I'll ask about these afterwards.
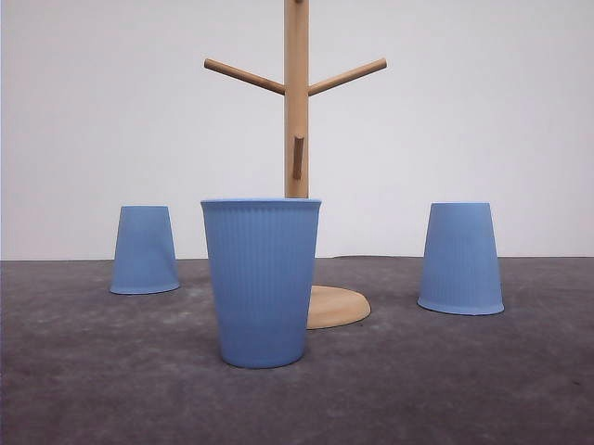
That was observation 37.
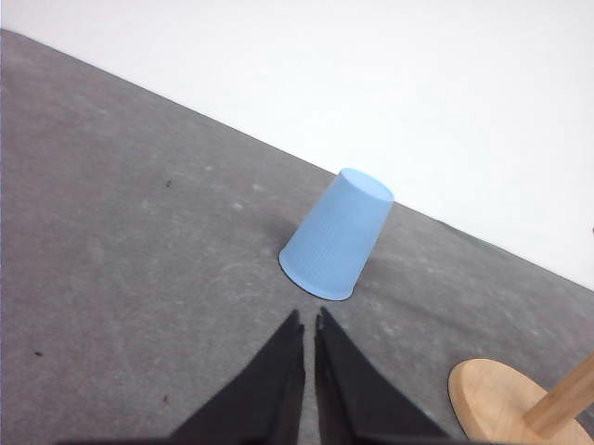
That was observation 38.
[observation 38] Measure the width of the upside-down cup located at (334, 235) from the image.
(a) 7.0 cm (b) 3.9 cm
a
